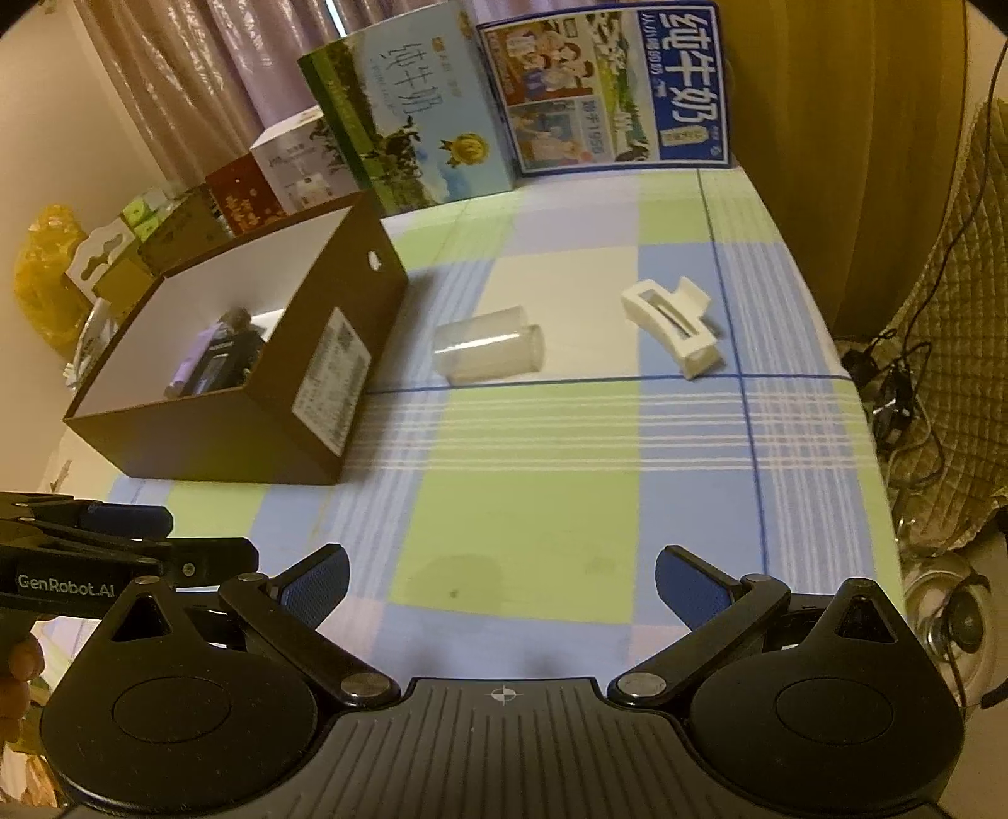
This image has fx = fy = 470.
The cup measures 5 centimetres across.
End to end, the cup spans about 9 centimetres.
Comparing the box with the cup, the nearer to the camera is the box.
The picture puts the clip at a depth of 31 centimetres.
